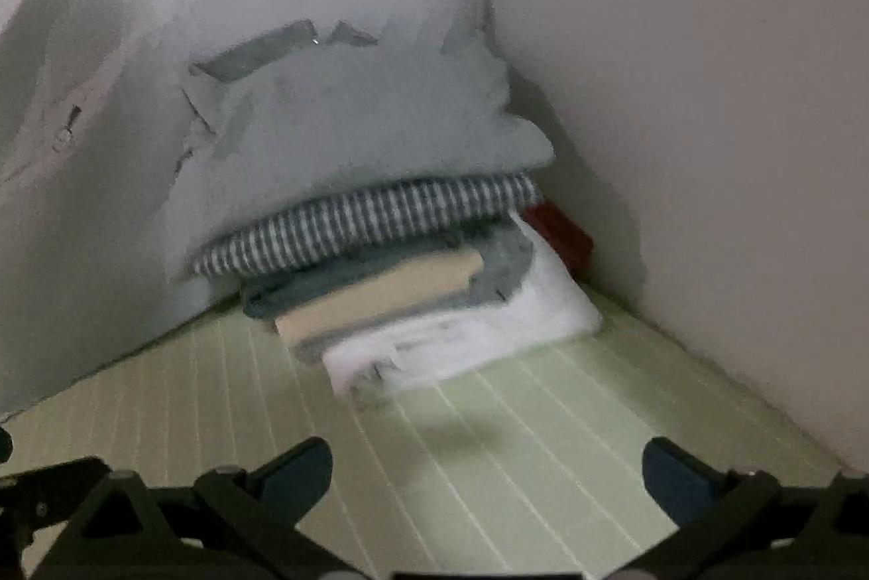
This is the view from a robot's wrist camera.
**Question:** How far is the fabric at [305, 235] from where the picture was taken?
**Answer:** The camera is 32.8 cm from the fabric at [305, 235].

**Question:** Grasp planning: width of the fabric at [305, 235]?
**Answer:** Close to 4.0 cm.

**Question:** Camera distance of the light grey garment at [504, 250]?
**Answer:** The light grey garment at [504, 250] sits about 40.5 cm away.

